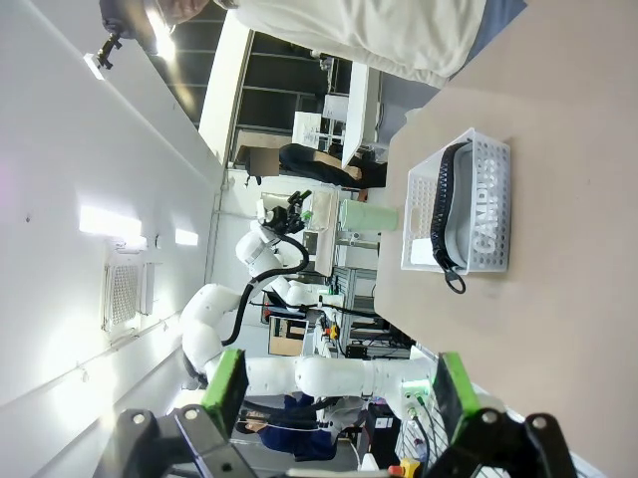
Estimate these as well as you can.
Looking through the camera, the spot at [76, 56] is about two hundred sixty-three centimetres away.
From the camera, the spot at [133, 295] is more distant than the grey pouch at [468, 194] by three hundred fifty centimetres.
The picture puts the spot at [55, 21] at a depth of two hundred sixteen centimetres.
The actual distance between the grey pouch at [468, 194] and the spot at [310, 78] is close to five hundred eighty-five centimetres.
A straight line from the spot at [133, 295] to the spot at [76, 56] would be two hundred eighty-two centimetres long.
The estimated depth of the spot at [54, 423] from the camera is two hundred thirty centimetres.
